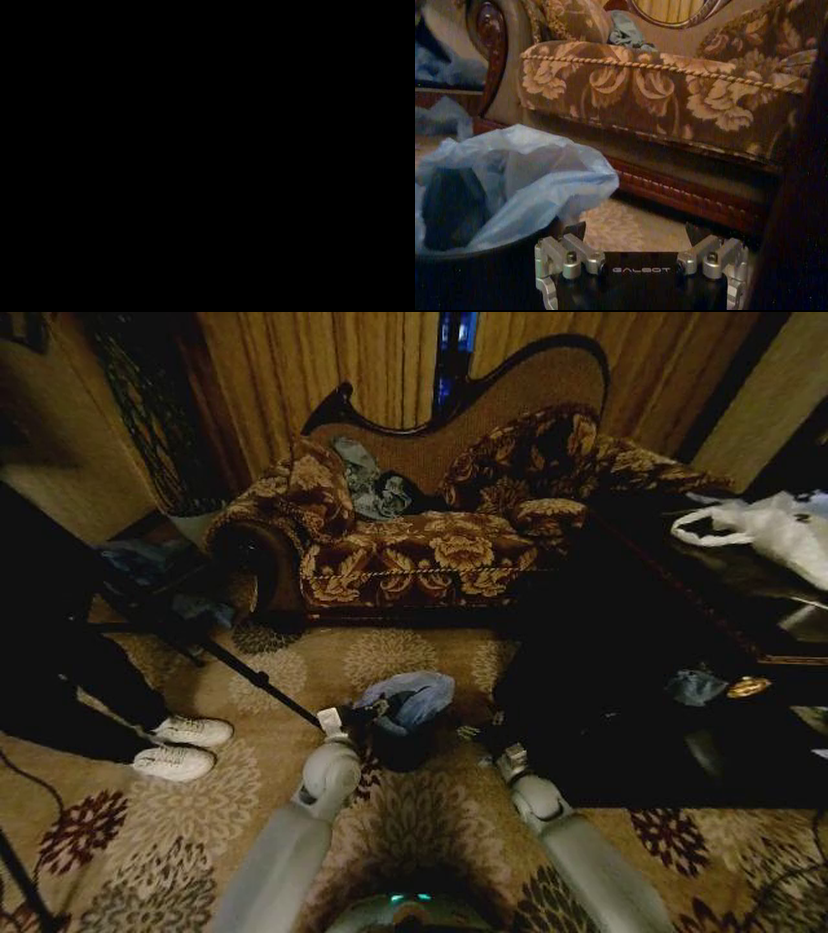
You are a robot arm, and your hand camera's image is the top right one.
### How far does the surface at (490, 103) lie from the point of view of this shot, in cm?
around 95.2 cm

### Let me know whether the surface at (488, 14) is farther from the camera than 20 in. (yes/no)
yes

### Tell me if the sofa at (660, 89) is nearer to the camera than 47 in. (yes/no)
yes

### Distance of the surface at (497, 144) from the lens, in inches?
around 12.8 in

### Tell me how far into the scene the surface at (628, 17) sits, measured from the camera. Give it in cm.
around 159.5 cm

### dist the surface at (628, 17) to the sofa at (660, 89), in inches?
around 45.0 in

